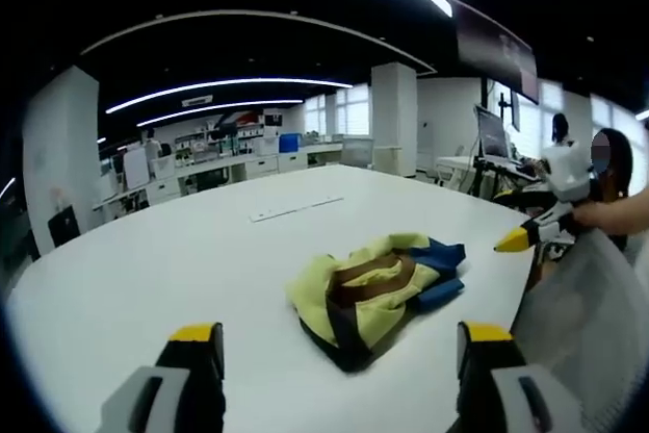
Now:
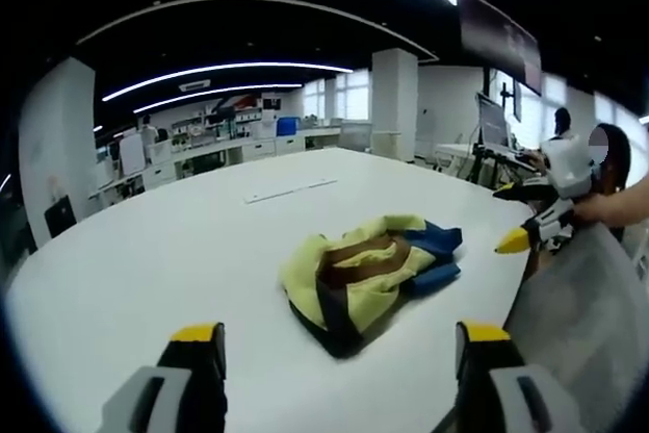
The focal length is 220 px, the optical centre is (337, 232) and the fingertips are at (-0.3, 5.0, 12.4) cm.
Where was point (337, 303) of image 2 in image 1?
[346, 321]
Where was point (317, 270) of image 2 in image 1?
[327, 289]
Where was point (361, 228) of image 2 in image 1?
[367, 248]
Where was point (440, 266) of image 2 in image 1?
[444, 283]
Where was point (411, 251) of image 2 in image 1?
[416, 268]
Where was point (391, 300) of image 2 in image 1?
[398, 316]
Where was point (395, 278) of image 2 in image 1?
[401, 295]
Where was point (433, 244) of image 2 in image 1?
[437, 260]
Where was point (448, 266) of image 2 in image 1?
[452, 282]
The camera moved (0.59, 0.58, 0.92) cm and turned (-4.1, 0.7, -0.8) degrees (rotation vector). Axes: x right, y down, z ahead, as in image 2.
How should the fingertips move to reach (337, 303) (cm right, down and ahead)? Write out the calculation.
In image 1: (346, 321)
Lens distortion: small
Corrected for the turn = (346, 321) rotated by (4.1, -0.7, 0.8) degrees = (342, 303)
Shift in x = 342 − 337 = 5 px, too small to triangulate
Depth by eye ≈ 21.0 cm
Right of the camera ≈ -0.1 cm
Down from the camera ≈ 7.0 cm
Offset = (right, down, depth) − fingertips = (-0.1, 7.0, 21.0) − (-0.3, 5.0, 12.4) = (0.2, 2.0, 8.6) cm
Between the fingers? no
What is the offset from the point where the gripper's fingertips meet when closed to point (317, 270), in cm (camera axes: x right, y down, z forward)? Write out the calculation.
In image 1: (327, 289)
Lens distortion: small
Corrected for the turn = (327, 289) rotated by (4.1, -0.7, 0.8) degrees = (324, 272)
Shift in x = 324 − 317 = 7 px, too small to triangulate
Depth by eye ≈ 23.8 cm
Right of the camera = (x − centre x) × depth ÷ focal length = (317 − 337) × 23.8 ÷ 220 = -2.2 cm
Down from the camera = (y − centre y) × depth ÷ focal length = (270 − 232) × 23.8 ÷ 220 = 4.1 cm
Offset = (right, down, depth) − fingertips = (-2.2, 4.1, 23.8) − (-0.3, 5.0, 12.4) = (-1.9, -0.9, 11.4) cm
Between the fingers? no
